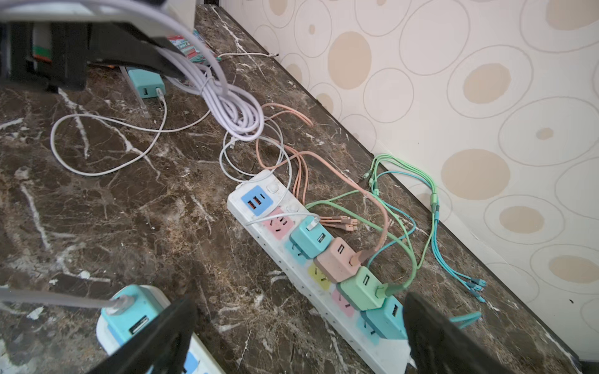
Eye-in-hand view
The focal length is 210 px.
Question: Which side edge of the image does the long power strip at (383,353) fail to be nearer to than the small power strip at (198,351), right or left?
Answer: Left.

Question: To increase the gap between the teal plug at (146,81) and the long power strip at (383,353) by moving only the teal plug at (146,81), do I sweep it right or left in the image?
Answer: Left.

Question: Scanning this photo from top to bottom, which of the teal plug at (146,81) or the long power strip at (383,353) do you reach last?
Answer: The long power strip.

